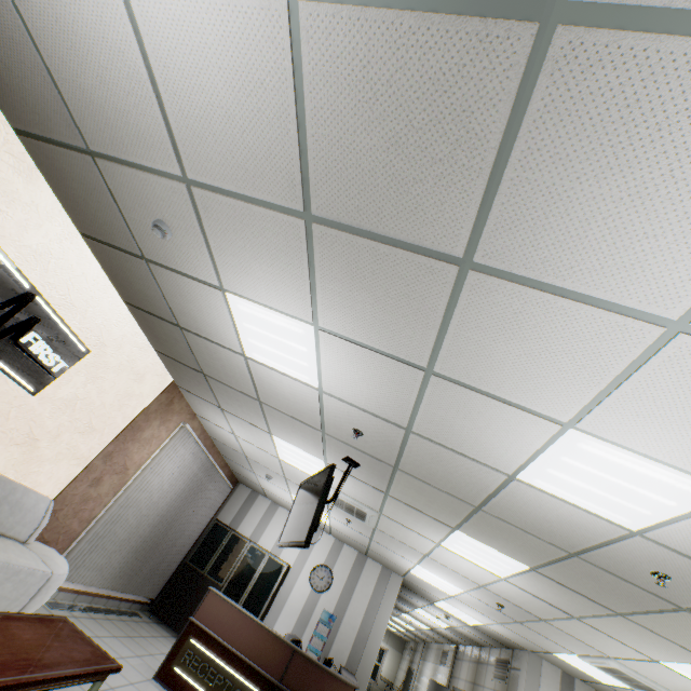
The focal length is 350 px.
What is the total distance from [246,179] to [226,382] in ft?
10.7

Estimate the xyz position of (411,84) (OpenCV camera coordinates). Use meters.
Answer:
(0.28, -1.09, 1.44)

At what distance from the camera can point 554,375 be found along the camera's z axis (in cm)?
213

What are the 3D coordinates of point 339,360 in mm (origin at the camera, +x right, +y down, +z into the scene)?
(-54, 132, 3125)

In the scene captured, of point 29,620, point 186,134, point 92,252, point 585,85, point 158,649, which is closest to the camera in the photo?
point 585,85

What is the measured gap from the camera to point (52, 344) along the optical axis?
391 cm

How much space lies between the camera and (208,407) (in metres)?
6.10

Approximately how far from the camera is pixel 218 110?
1.94 meters

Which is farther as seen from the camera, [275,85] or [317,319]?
[317,319]

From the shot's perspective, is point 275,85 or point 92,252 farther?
point 92,252

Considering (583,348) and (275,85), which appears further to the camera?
(583,348)

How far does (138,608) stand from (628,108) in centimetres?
1068

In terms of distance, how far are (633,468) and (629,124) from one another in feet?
7.23

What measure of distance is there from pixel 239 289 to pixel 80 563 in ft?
18.1

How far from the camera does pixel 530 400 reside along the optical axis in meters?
2.37

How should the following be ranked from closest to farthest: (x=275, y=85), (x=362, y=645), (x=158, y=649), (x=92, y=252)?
(x=275, y=85) → (x=92, y=252) → (x=158, y=649) → (x=362, y=645)

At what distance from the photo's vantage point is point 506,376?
232 cm

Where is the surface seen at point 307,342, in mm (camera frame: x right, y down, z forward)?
(-352, -25, 3176)

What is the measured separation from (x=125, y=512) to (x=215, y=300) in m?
4.86

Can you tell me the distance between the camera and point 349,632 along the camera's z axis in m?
7.82

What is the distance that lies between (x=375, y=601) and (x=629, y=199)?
953cm

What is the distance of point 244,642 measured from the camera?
5105 millimetres

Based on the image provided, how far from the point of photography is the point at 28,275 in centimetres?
351
